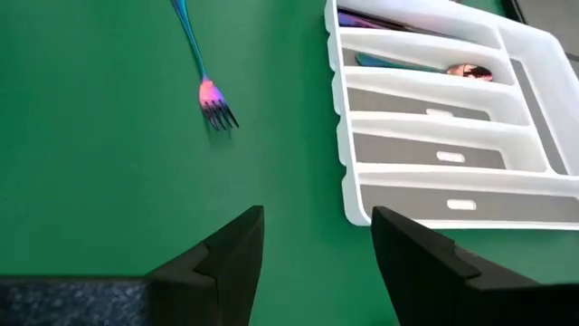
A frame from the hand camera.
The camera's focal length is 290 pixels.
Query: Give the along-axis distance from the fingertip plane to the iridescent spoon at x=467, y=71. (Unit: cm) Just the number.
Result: 31.9
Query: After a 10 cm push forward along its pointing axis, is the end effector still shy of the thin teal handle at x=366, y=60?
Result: yes
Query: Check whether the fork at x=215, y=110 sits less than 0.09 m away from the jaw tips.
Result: no
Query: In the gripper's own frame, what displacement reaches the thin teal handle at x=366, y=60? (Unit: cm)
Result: right: 8.2 / up: 5.0 / forward: 28.9
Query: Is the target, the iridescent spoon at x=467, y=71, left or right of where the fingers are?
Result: right
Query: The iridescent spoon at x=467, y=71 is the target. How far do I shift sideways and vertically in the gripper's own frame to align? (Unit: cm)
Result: right: 22.8 / up: 3.6
